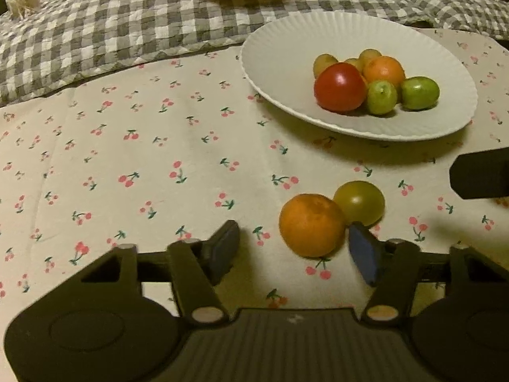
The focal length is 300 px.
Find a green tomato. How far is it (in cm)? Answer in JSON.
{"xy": [359, 202], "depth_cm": 17.1}
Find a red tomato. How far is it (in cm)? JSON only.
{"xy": [339, 86], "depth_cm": 20.8}
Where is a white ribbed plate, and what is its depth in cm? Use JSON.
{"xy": [283, 68], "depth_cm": 25.9}
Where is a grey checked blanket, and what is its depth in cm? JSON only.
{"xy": [138, 20], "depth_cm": 28.1}
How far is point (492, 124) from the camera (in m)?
0.258
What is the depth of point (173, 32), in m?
0.290
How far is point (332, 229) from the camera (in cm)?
15.2
